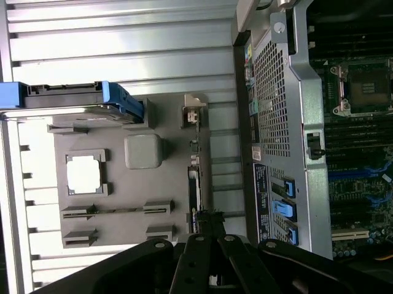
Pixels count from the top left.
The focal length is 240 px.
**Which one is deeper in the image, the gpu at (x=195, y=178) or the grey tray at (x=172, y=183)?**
the grey tray

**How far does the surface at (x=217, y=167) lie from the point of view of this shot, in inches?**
roughly 14 inches

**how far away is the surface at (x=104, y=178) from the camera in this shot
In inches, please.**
roughly 13 inches

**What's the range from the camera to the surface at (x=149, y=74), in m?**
roughly 0.34 metres

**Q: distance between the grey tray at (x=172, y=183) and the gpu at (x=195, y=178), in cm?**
roughly 8 centimetres

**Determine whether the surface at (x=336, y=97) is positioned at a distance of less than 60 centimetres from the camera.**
yes

